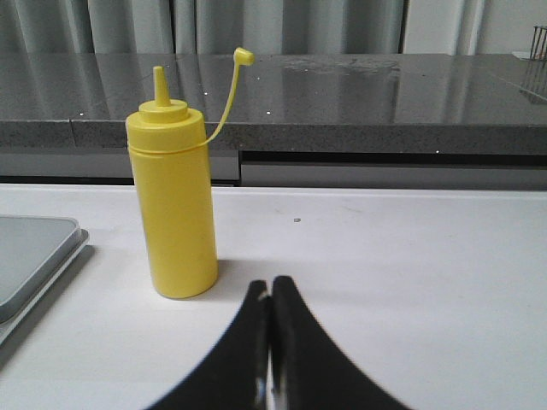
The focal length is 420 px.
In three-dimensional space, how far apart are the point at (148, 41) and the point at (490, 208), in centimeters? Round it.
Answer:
It comes to 94 centimeters.
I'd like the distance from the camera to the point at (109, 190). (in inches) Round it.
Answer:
It's 24 inches away.
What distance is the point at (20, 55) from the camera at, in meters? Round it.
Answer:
About 1.10 meters.
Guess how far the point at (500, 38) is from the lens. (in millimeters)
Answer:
About 1046 millimeters.
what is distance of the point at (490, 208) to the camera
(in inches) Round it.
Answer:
The depth is 21 inches.
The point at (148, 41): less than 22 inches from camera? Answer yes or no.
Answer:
No
